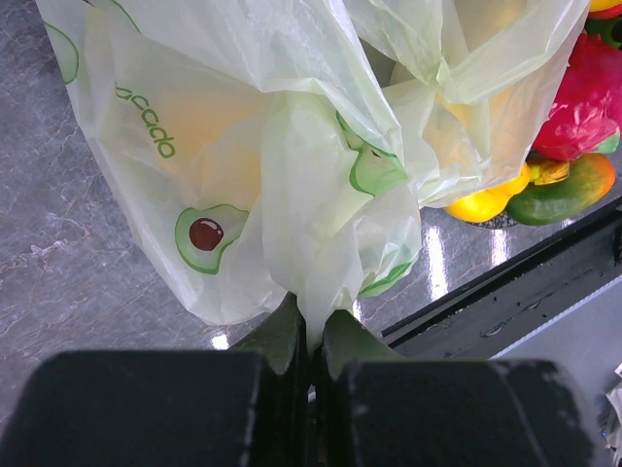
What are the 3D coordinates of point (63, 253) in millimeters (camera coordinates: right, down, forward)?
(-171, 13, 256)

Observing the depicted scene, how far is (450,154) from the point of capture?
21.6 centimetres

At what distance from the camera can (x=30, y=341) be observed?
270mm

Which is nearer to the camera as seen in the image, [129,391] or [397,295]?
[129,391]

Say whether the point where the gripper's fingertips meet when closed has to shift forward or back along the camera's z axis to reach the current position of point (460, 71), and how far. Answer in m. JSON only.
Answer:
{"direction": "forward", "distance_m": 0.041}

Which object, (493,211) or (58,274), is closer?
(58,274)

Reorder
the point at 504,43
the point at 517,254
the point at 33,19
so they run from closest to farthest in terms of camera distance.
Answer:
1. the point at 504,43
2. the point at 33,19
3. the point at 517,254

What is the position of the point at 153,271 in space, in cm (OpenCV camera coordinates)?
(-12.3, 2.8, 28.6)

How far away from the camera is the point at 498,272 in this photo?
466mm

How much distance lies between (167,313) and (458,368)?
30.7 centimetres

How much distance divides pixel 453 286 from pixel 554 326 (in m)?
0.252

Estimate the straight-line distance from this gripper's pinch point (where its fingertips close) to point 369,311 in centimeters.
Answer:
26.3

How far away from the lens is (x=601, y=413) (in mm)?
796

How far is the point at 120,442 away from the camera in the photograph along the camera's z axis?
1.16 inches

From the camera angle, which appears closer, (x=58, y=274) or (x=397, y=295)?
(x=58, y=274)

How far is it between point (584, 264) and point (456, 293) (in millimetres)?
234

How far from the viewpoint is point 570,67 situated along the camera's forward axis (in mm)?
270

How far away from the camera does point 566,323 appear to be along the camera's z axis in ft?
1.908

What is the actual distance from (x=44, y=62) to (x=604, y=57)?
14.30 inches

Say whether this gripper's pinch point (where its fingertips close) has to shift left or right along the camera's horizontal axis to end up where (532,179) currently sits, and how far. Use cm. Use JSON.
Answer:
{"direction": "right", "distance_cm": 19.4}

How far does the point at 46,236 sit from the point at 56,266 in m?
0.022

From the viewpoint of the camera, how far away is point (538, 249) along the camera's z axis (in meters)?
0.485

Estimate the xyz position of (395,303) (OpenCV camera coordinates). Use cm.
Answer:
(8.4, 7.3, 40.9)

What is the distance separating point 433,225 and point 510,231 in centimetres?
12.0

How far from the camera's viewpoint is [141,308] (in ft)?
0.966

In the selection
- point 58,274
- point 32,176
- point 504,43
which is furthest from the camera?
point 58,274

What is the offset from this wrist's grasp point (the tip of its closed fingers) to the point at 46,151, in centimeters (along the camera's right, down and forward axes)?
(-16.3, -6.9, 8.0)
